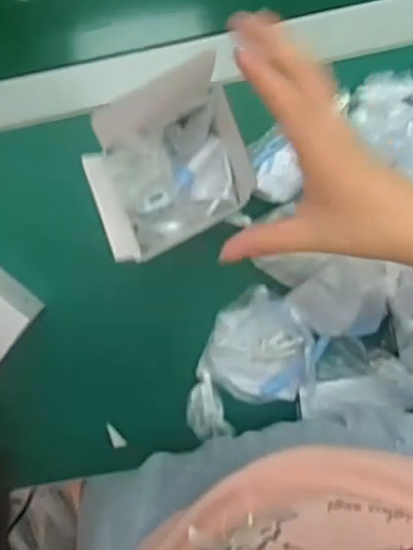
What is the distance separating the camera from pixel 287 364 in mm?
552

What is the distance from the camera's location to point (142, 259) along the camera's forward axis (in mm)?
376

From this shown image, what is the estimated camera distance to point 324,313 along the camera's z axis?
527 mm

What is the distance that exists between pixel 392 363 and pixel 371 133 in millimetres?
180

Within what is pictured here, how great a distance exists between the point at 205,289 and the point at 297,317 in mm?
75

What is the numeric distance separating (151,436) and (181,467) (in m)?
0.058

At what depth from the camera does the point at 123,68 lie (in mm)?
507

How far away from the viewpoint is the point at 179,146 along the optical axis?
36.9cm

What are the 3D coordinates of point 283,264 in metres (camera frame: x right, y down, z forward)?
(0.058, -0.012, 0.531)

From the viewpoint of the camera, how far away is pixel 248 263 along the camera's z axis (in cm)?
54.2

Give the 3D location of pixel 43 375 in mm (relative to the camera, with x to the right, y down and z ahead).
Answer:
(-138, 82, 540)

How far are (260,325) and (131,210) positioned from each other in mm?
202

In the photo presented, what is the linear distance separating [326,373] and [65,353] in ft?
0.697

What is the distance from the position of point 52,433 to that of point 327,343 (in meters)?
0.236

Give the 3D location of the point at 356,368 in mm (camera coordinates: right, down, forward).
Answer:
(113, 68, 550)

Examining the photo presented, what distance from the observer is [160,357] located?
550mm

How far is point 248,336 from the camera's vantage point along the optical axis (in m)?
0.542

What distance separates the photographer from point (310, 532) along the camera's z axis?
1.087 ft
